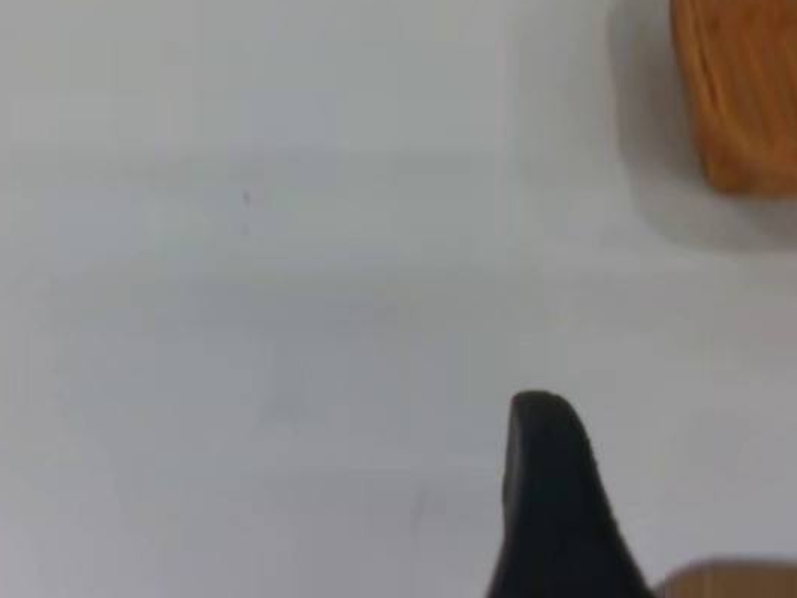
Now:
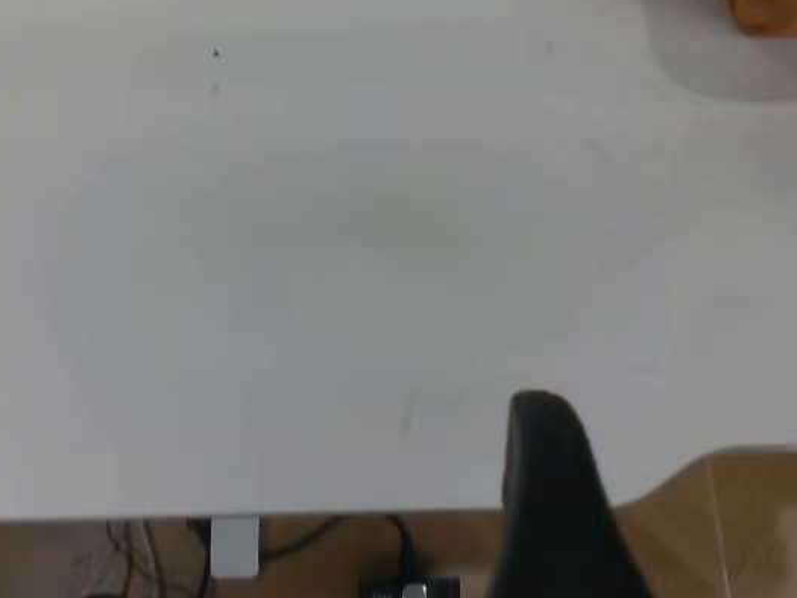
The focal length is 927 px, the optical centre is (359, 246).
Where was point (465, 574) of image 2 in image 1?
out of view
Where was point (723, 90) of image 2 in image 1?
[696, 241]
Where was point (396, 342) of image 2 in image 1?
[399, 457]
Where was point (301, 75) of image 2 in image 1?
[321, 210]
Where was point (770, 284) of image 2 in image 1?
[738, 419]
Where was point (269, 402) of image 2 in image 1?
[281, 509]
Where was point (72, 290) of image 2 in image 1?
[106, 397]
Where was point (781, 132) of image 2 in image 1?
[748, 281]
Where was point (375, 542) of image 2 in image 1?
out of view
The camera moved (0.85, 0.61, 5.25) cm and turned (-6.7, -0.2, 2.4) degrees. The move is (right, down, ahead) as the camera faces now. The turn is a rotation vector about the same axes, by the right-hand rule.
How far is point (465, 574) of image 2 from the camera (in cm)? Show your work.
Match in image 1: out of view, so can't triangulate
Depth ≈ 117.5 cm
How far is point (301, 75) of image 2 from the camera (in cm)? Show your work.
Match in image 1: (321, 210)
Lens distortion: small
Without the rotation = (321, 210) rotated by (6.7, 0.2, -2.4) degrees = (320, 102)
Parallax in y = 102 - 75 = 27 px
Pixels from centre = 102 - 246 = -144 px
Depth = (focal length × move down - pixels from centre × move ahead) / parallax = (927 × 0.61 - (-144) × 5.25) / 27 = (565.47 - (-756)) / 27 = 1321.47 / 27 = 48.9 cm
